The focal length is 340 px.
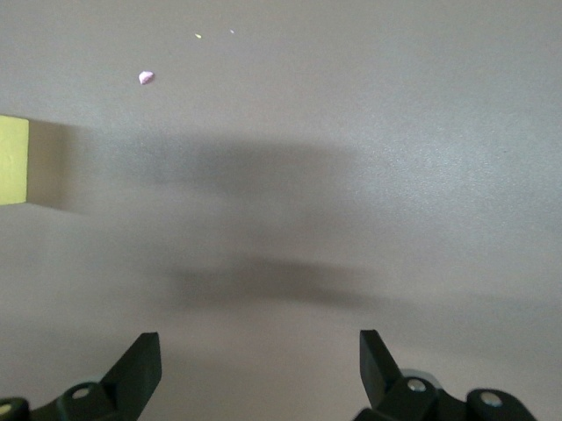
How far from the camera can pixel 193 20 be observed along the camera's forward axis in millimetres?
224

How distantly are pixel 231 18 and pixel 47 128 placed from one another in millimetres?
158

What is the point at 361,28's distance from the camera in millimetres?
208

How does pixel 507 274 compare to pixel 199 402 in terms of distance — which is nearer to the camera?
pixel 507 274

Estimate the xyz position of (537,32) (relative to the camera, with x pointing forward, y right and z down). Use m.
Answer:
(0.194, 0.146, -0.103)

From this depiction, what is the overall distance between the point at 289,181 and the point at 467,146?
113mm

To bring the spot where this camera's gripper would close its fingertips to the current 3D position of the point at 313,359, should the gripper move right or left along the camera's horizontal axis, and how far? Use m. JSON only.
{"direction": "right", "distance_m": 0.033}

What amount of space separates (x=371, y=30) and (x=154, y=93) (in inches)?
5.89

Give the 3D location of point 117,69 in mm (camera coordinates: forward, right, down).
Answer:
(236, -116, -100)

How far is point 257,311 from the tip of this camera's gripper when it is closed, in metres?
0.08

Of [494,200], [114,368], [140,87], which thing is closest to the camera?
[114,368]

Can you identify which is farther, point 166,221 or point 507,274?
point 166,221

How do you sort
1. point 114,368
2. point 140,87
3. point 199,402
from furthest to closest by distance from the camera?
point 199,402, point 140,87, point 114,368

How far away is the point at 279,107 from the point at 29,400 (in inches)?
12.48

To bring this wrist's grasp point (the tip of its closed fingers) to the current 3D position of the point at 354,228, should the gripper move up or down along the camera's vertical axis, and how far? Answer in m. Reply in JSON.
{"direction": "up", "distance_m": 0.049}

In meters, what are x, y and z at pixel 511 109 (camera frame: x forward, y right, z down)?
(0.201, 0.136, -0.061)

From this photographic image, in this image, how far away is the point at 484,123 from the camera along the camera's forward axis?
20.4 cm

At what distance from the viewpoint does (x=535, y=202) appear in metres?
0.20

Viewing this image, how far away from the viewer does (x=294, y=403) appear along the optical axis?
9.72 inches

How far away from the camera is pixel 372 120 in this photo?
21.4 cm

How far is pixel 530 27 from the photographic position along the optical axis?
19.4 centimetres

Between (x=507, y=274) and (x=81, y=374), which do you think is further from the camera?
(x=81, y=374)

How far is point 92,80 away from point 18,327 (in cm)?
21.0

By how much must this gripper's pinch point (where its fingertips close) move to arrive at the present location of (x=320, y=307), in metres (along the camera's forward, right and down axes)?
(0.071, 0.036, 0.006)

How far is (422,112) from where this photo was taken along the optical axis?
209 mm

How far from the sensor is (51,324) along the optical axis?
0.27 metres

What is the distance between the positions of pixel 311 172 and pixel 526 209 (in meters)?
0.13
